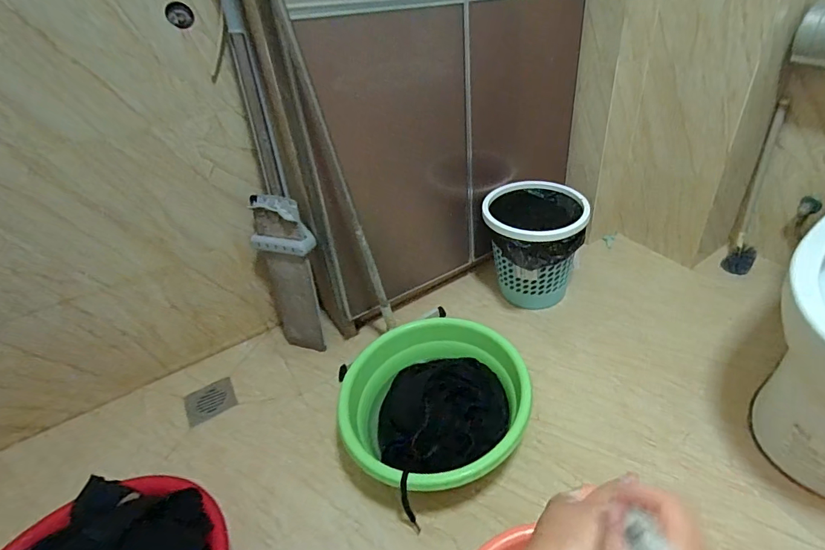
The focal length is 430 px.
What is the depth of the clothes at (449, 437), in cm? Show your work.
Edges: (503, 386), (400, 495)
Real size ≈ 29.3 cm
Size in the image = √((503 - 400)² + (495 - 386)²) = 150 px
Distance from the camera = focal length × real size / size in the image = 430 × 29.3 / 150 = 84.0 cm
